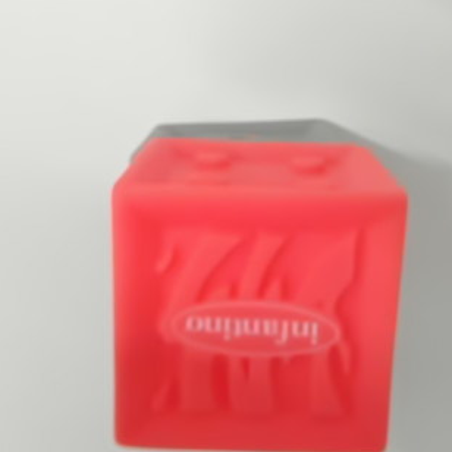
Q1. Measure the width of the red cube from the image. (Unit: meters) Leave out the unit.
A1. 0.053

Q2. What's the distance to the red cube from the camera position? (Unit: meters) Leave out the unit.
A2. 0.137

